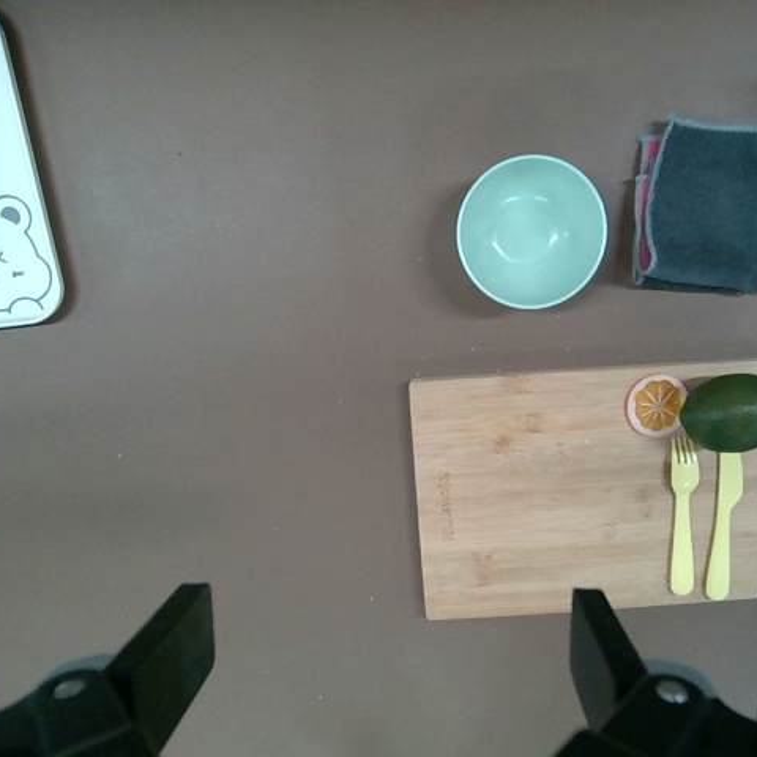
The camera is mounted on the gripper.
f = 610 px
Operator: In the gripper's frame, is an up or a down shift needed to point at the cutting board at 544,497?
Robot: Down.
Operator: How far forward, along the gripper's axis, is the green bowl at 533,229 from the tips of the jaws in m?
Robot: 0.378 meters.
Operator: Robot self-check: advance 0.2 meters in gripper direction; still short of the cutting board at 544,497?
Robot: Yes.
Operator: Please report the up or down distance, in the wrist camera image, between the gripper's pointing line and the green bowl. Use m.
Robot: 0.147 meters up.
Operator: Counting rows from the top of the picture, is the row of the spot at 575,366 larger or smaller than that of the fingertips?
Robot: Smaller.
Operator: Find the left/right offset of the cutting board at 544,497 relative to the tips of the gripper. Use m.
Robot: 0.114 meters right.
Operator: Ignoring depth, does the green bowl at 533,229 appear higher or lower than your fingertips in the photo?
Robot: Higher.
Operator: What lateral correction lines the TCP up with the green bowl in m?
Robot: 0.097 meters right.
